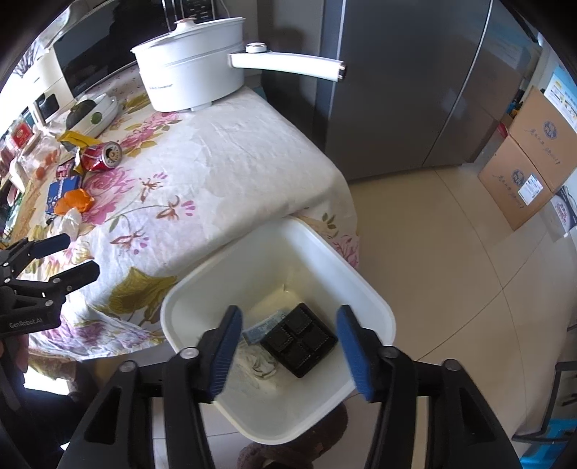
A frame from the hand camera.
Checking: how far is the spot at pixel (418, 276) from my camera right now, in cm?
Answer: 52.7 cm
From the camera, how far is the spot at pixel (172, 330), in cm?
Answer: 22.7 cm
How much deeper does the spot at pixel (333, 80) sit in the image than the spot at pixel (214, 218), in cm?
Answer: 4.2 cm
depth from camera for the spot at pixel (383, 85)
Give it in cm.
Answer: 32.0 cm
